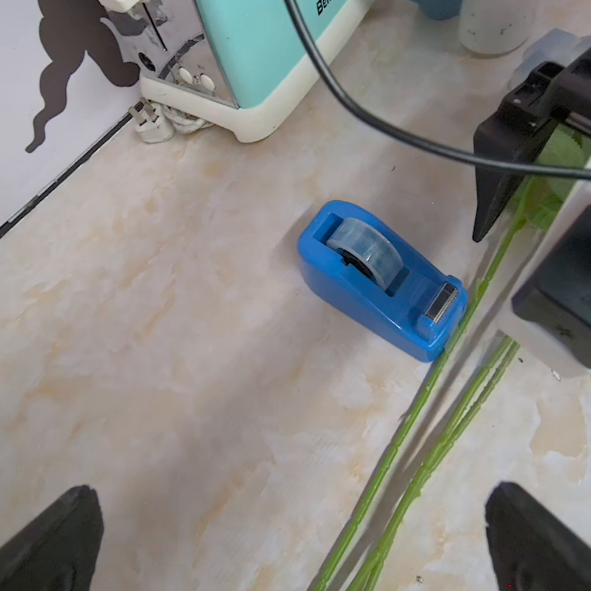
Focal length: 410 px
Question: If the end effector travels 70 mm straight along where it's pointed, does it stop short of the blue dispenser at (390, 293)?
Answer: Yes.

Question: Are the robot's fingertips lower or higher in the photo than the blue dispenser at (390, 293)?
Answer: Lower.

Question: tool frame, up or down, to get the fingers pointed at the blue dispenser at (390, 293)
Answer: Down.

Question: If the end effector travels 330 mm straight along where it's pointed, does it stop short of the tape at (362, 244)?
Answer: No.

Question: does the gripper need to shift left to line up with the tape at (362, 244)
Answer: No.

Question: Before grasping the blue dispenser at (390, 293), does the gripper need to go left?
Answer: No.

